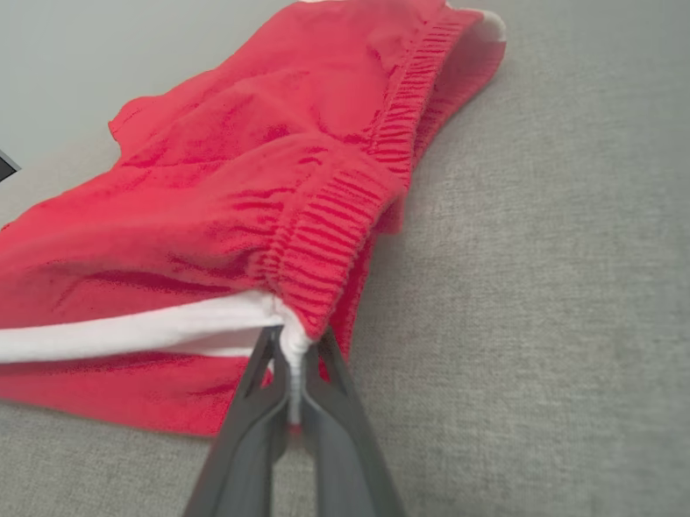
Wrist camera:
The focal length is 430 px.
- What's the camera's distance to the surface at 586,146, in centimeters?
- 15.5 centimetres
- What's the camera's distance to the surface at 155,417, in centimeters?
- 13.5 centimetres
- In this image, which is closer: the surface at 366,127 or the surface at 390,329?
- the surface at 390,329
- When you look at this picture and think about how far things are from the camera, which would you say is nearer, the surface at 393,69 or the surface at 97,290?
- the surface at 97,290
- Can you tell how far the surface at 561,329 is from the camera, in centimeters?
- 11.6 centimetres
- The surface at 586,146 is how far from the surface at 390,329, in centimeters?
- 8.9 centimetres
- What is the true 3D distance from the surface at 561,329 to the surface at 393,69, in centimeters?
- 11.5 centimetres
